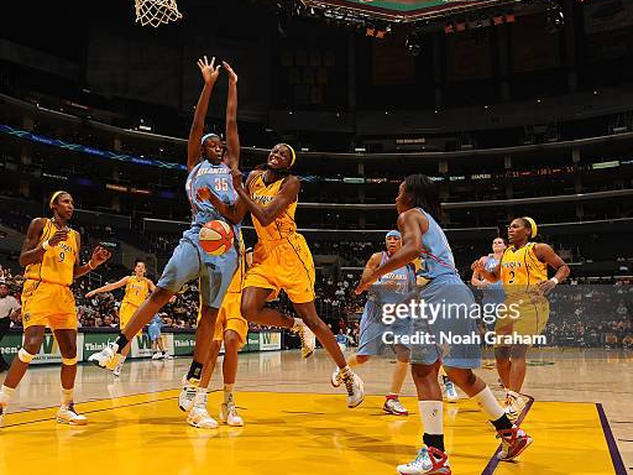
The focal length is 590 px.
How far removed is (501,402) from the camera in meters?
7.14

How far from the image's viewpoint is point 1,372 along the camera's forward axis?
12.0 metres

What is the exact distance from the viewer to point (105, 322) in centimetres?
2041

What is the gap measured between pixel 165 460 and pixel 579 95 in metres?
42.9

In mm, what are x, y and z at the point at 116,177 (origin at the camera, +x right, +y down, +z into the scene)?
(-13240, -3976, 38661)

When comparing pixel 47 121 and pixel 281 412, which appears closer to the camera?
pixel 281 412

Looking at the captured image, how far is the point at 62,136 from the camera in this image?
3559 centimetres

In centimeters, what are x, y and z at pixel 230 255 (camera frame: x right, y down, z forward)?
(-77, 16, 525)

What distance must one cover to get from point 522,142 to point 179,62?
24.7 m

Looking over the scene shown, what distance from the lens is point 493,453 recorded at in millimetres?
4190

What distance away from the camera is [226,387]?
5359 millimetres

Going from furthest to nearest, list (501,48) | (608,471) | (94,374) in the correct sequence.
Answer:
(501,48) > (94,374) > (608,471)

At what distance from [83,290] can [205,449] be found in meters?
24.5

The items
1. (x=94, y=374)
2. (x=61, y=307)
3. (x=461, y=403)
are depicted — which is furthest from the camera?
(x=94, y=374)

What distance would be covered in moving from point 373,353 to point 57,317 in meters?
3.46

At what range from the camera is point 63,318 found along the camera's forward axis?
5397 mm

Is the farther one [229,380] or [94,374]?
[94,374]

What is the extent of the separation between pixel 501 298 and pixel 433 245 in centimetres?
400

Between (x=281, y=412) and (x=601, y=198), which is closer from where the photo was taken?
(x=281, y=412)

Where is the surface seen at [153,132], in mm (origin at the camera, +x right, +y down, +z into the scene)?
(-10695, -6871, 38427)

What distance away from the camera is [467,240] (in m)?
42.4

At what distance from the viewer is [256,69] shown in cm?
4122

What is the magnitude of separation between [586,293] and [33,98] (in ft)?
107
